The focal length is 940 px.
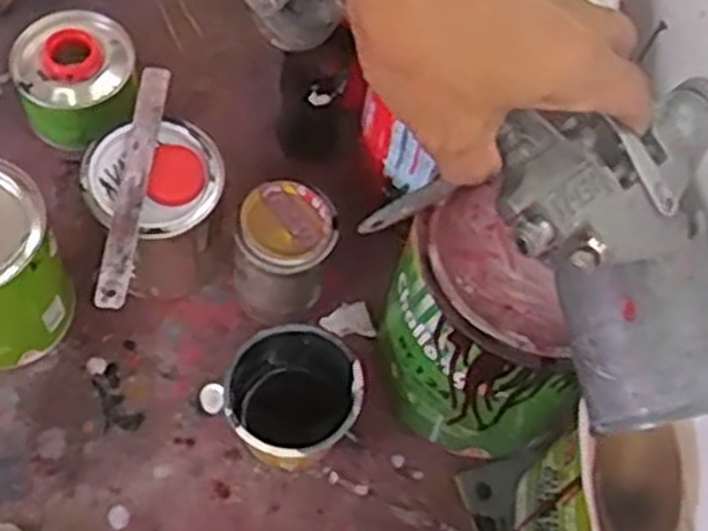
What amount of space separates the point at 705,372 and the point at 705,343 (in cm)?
1.4

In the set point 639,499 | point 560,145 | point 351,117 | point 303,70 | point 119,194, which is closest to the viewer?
point 560,145

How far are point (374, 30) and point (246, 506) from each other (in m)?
0.452

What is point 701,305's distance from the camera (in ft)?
1.468

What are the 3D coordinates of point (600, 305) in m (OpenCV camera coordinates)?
(0.116, 0.019, 0.449)

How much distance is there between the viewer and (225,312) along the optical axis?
747 millimetres

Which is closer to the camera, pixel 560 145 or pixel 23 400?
pixel 560 145

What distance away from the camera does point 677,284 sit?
1.459 feet

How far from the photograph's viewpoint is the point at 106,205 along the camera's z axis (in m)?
0.653

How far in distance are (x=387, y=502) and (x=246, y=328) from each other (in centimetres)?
17.3

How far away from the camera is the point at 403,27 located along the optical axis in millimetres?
318

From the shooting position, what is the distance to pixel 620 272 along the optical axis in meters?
0.443

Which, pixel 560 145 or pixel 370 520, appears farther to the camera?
pixel 370 520

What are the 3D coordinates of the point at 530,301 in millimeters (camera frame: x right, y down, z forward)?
(108, 22, 583)

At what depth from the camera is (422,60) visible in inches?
12.80

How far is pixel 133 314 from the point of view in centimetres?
73.9

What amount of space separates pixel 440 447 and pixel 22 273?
13.27 inches

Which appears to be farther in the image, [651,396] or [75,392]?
[75,392]

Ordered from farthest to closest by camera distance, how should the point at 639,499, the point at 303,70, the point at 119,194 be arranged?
1. the point at 303,70
2. the point at 119,194
3. the point at 639,499

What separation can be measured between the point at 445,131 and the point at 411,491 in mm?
426

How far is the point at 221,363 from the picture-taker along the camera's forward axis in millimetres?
729

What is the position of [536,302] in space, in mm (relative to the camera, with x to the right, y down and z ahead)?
(112, 23, 583)

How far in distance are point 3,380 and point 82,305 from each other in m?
0.082
